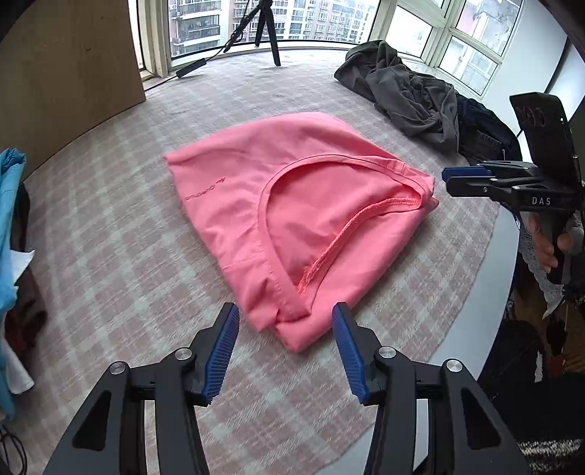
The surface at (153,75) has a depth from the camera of 38.1 centimeters.
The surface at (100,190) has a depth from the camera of 21.4 centimeters.
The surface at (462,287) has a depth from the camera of 21.2 centimeters.
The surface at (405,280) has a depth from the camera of 20.6 centimeters.
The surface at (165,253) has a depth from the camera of 18.9 centimeters.
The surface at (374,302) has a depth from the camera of 19.1 centimeters.
